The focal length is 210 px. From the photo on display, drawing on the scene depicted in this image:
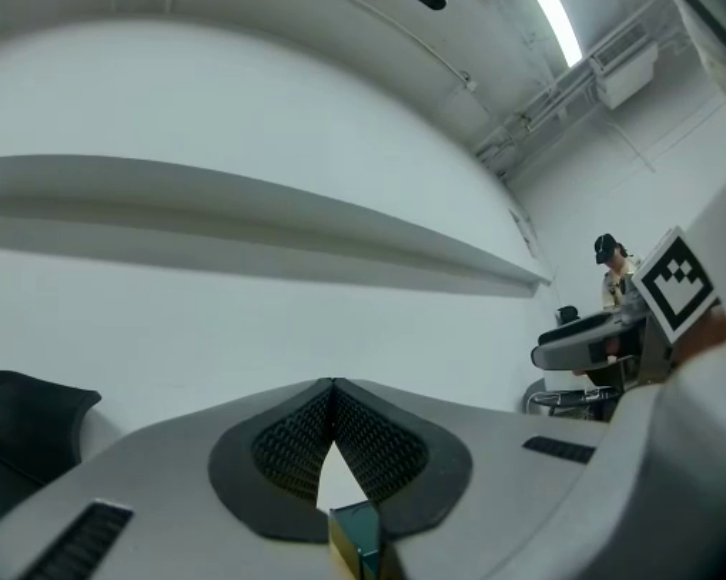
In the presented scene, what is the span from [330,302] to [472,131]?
101.25 inches

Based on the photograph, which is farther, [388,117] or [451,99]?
[451,99]

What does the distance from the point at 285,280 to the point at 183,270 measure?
0.24 meters

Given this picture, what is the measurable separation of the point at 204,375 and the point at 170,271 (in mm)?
236

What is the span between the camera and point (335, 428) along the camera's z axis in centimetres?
10.5

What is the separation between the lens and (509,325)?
1.27m

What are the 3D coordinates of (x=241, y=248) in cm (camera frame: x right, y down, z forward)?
(-29.8, -10.0, 47.0)

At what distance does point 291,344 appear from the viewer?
474mm

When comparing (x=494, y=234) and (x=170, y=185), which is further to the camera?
(x=494, y=234)

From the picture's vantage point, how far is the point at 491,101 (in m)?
1.64

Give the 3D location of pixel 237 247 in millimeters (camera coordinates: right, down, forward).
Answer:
(-307, -103, 464)

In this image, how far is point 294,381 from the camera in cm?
45.0

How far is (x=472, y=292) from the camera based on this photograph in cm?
109.1

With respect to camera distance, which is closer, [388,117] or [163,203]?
[163,203]

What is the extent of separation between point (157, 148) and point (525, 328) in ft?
6.90

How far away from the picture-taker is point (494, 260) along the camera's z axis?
1106 millimetres

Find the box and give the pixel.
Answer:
(360, 539)

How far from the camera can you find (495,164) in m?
2.40
